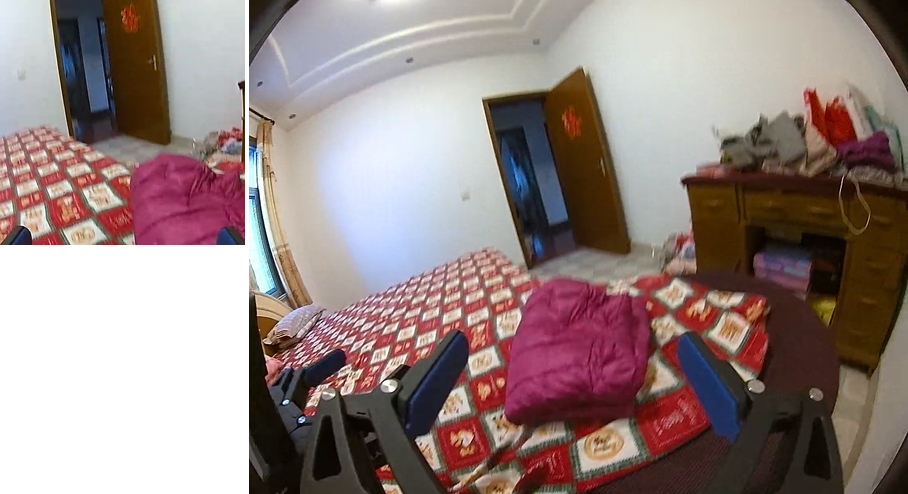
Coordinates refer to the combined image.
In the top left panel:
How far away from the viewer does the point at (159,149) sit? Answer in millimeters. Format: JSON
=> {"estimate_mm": 2262}
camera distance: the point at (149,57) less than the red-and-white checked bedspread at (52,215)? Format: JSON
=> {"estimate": false}
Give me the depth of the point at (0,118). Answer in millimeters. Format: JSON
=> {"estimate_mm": 2035}
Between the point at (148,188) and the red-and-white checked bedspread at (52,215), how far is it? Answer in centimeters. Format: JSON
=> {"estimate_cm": 25.0}
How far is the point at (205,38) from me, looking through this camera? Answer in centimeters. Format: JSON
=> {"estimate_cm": 158.0}
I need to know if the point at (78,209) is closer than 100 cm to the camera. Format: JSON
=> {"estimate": true}
